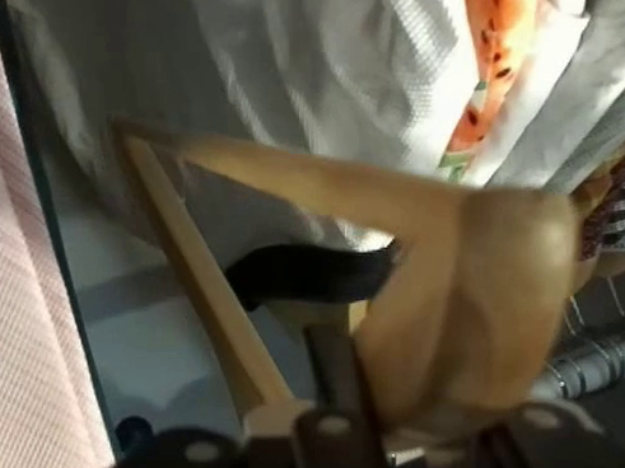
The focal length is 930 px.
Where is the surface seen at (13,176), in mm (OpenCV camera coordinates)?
(-80, -15, 242)

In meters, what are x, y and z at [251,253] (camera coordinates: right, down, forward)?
(-0.039, 0.012, 0.582)

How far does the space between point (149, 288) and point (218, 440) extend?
0.69 metres

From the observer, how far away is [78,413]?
24.3 centimetres

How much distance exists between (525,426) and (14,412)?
15.5cm

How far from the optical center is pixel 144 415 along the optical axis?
80.5 cm

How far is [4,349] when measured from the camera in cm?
23.8

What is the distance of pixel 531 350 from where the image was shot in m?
0.13

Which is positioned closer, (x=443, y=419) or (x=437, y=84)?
(x=443, y=419)

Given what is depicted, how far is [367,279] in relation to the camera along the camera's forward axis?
1.687 feet

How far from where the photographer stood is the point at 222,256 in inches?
24.25

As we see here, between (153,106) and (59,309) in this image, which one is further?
(153,106)

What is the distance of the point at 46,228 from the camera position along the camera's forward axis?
9.72 inches

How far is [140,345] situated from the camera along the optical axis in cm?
79.7

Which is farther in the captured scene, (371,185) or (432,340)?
(371,185)

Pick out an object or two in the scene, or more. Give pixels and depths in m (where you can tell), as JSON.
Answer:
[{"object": "black curved strip", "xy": [309, 274], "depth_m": 0.536}, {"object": "wooden hanger", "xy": [475, 317]}]

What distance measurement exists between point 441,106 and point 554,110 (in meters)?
0.09

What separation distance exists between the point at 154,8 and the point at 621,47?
273 millimetres
